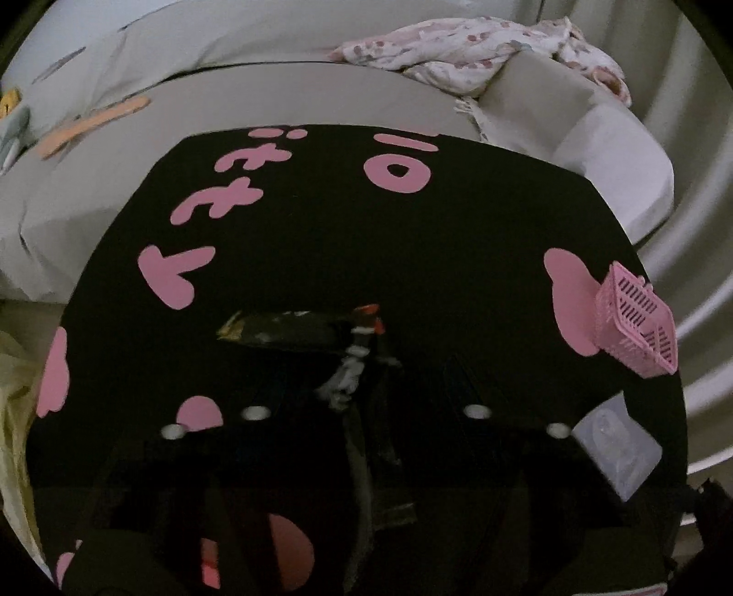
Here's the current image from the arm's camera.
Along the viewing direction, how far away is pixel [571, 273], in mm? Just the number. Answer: 170
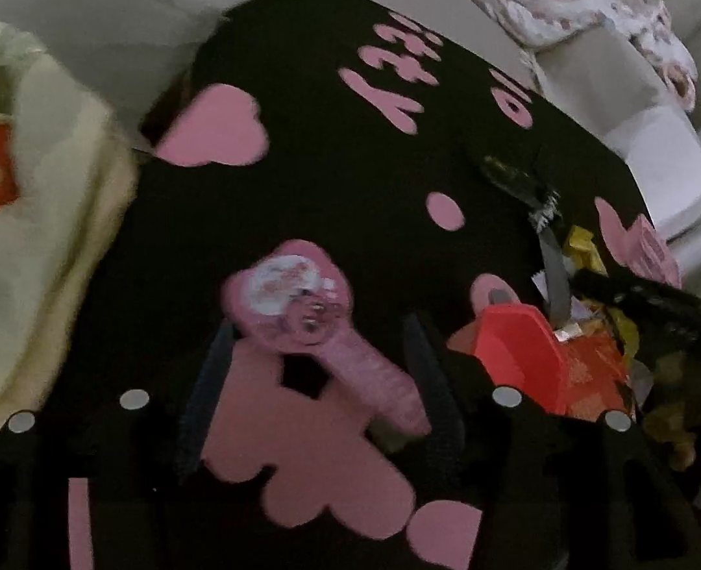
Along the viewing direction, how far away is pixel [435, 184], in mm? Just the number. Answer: 252
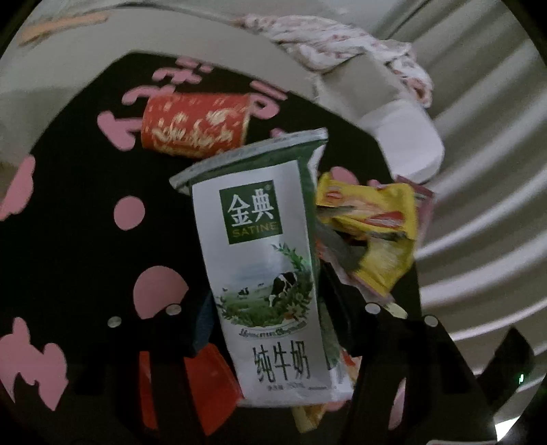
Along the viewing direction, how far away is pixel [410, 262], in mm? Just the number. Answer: 176
